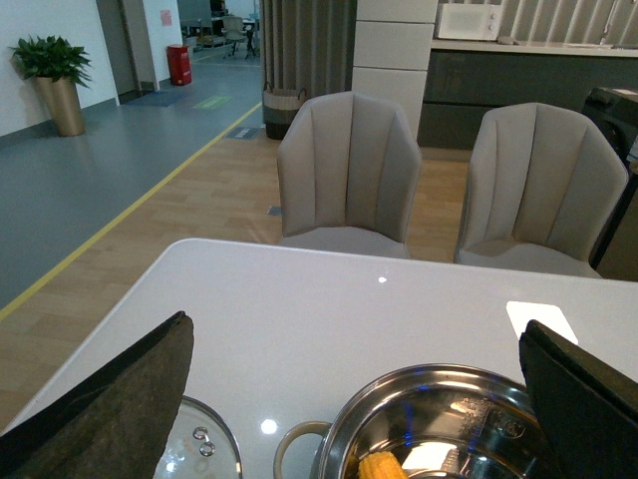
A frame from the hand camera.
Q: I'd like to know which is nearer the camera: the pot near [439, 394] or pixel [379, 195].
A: Of the pot near [439, 394] and pixel [379, 195], nearest the camera position is the pot near [439, 394].
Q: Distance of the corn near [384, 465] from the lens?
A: The corn near [384, 465] appears at a camera distance of 0.347 m.
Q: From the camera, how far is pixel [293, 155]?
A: The depth of pixel [293, 155] is 1.339 m.
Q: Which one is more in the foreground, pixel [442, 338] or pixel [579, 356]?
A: In the depth comparison of pixel [442, 338] and pixel [579, 356], the closer one is pixel [579, 356].
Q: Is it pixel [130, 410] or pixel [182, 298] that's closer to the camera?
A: Measured from the camera, the closer of pixel [130, 410] and pixel [182, 298] is pixel [130, 410].
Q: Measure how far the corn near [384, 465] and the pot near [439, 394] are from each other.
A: Taking depth into account, the corn near [384, 465] and the pot near [439, 394] are 0.079 m apart.
